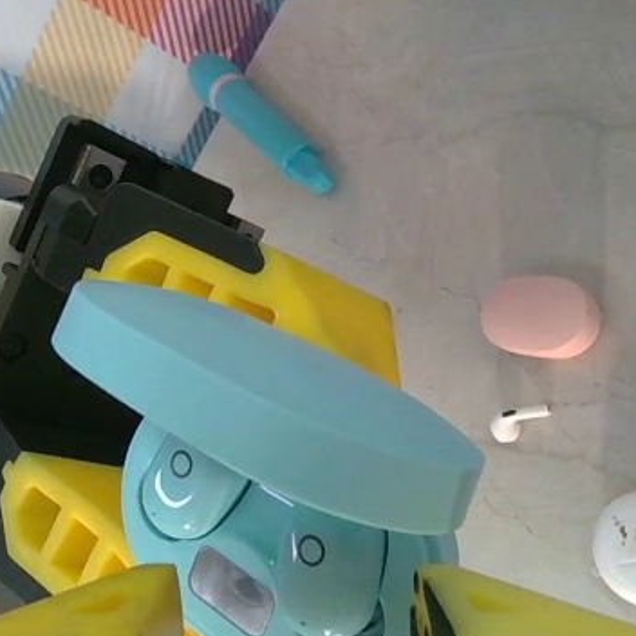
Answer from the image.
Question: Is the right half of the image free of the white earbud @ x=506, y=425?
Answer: No

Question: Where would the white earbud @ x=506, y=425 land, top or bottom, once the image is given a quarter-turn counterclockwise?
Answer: Top

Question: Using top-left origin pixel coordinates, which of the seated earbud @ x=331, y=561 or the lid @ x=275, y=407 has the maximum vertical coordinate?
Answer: The seated earbud

